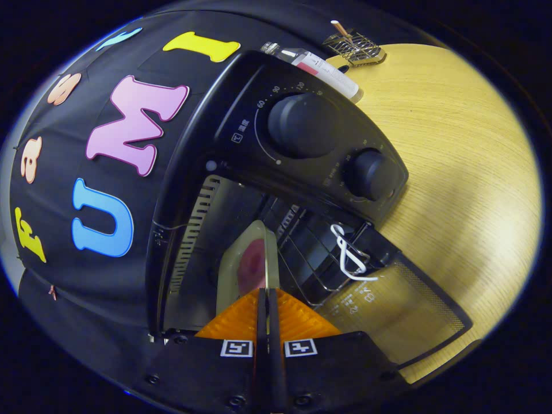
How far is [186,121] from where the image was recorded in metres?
0.49

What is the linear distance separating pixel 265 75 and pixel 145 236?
709 mm

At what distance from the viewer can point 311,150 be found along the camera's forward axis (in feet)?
0.27

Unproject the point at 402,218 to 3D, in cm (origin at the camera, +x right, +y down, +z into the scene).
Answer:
(12.8, 1.2, 15.9)

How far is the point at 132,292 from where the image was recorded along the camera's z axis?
1.911 ft

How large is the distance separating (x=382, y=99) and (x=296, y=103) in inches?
10.11

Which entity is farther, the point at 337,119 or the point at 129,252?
the point at 129,252

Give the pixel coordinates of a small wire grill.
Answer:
[354, 47]

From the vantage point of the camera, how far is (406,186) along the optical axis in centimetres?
16.4

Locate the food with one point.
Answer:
(250, 259)

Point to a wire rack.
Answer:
(304, 253)

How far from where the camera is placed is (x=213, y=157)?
0.08 meters

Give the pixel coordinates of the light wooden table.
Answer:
[462,172]

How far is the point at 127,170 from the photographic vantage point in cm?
47.5

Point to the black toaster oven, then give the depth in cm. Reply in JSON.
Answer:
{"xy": [261, 98], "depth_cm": 7.3}

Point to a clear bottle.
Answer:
[321,66]

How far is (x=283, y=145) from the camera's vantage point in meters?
0.08

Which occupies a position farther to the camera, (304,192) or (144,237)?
(144,237)

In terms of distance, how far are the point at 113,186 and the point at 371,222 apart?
72.5cm

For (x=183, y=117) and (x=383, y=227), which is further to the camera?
(x=183, y=117)

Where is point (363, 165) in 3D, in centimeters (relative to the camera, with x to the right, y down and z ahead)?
(5.3, -2.9, 10.2)

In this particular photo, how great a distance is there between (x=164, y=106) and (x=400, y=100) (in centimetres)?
63.2

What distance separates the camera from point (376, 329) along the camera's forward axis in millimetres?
119
